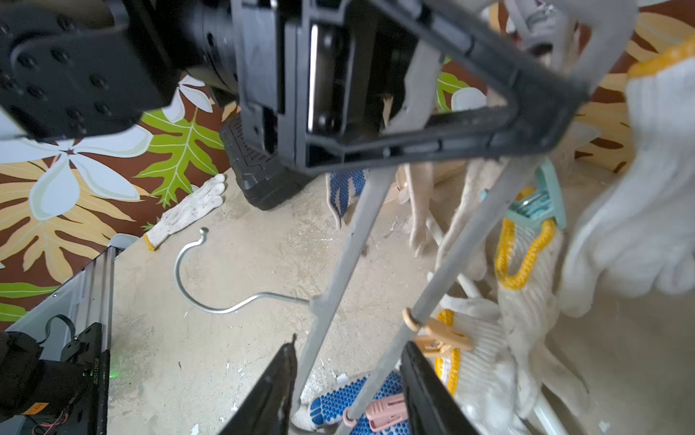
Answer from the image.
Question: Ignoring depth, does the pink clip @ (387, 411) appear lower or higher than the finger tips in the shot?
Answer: Lower

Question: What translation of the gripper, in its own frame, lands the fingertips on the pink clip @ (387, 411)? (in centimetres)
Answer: Right 3.8 cm / down 16.9 cm / forward 6.7 cm

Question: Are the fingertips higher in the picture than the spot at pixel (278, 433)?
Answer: Yes

